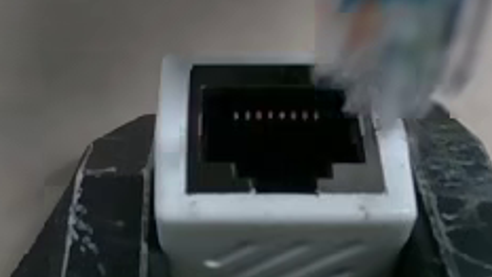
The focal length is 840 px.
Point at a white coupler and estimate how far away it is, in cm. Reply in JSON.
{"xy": [279, 212], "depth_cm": 6.9}
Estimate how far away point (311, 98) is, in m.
0.076
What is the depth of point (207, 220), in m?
0.068
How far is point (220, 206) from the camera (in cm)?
6.9
